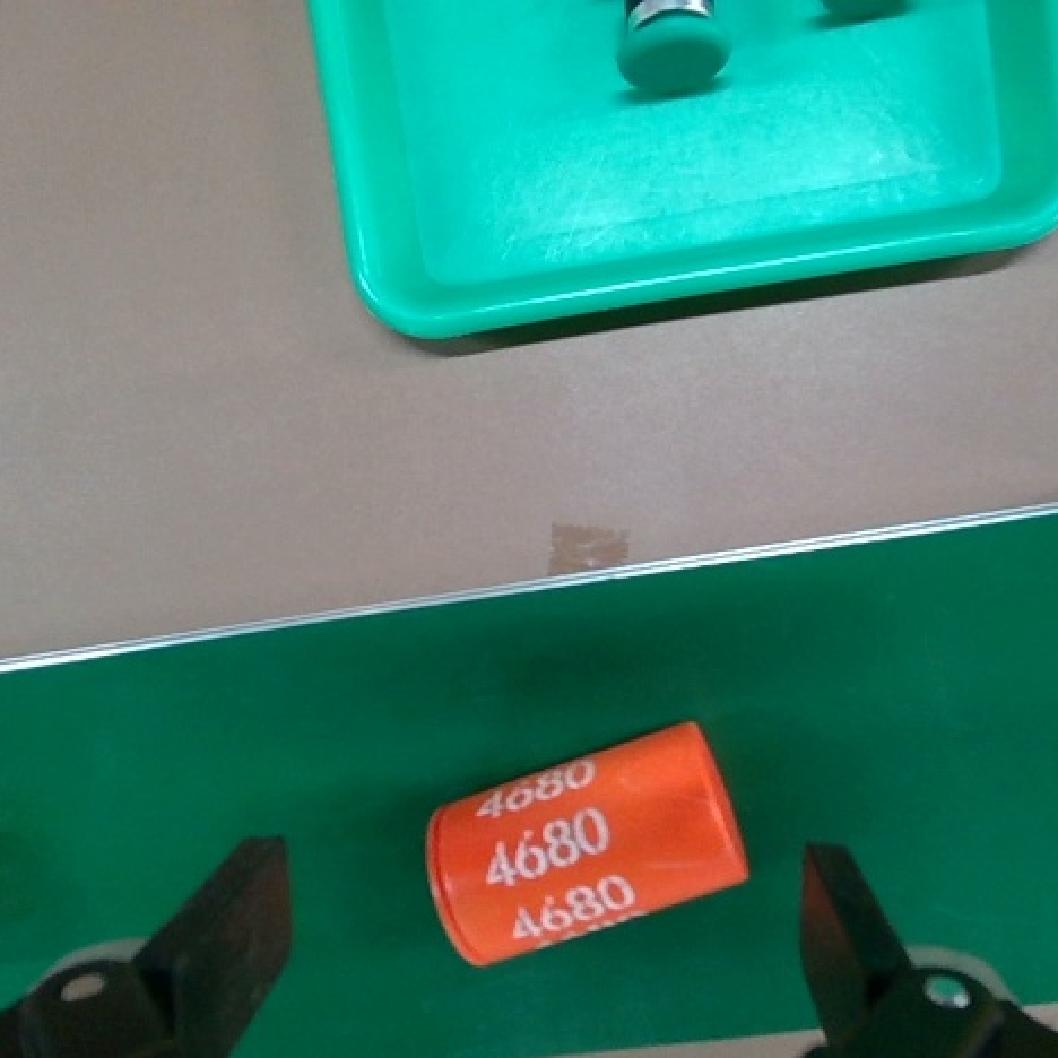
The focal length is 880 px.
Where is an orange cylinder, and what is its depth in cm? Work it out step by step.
Position in the image: (618, 835)
Endpoints: (433, 897), (728, 797)
Size in pixels = √((728 − 433)² + (897 − 797)²) = 311 px
True size ≈ 8.4 cm
Distance from the camera = focal length × true size / size in pixels = 880 × 8.4 / 311 = 23.8 cm
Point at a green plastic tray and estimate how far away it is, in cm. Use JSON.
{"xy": [518, 191], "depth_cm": 32.0}
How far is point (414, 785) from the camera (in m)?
0.272
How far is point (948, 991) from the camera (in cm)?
10.2
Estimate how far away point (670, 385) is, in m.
0.324
